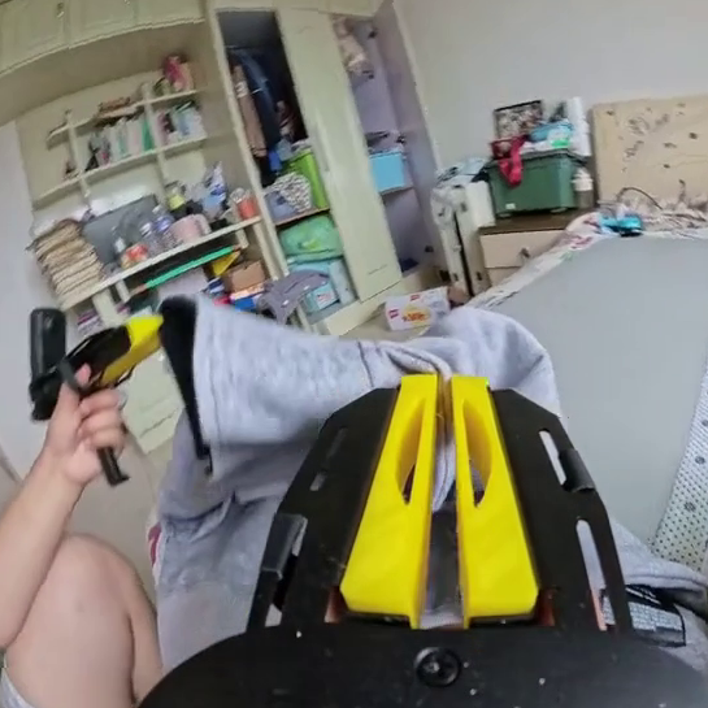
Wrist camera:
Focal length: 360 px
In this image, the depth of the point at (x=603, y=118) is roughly 1884 mm.
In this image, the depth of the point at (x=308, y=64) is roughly 2594 mm.
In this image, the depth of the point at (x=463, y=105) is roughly 2693 mm.
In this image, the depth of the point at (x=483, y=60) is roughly 2360 mm.
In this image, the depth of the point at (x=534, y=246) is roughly 2074 mm.
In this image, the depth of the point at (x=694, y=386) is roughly 410 mm.
